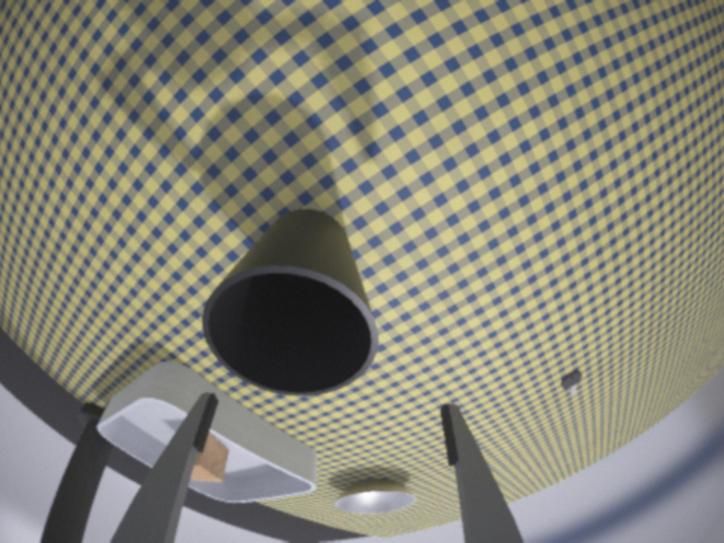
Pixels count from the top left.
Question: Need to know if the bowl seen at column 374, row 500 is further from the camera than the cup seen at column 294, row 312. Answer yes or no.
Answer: Yes

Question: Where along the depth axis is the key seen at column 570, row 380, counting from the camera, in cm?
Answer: Its depth is about 30.4 centimeters.

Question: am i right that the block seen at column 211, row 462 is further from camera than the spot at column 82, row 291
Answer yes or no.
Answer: Yes

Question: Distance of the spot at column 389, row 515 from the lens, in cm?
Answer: Roughly 53.8 centimeters.

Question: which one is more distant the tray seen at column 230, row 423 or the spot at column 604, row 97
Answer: The tray seen at column 230, row 423 sits farther back.

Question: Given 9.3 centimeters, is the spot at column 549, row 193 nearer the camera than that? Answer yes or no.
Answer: No

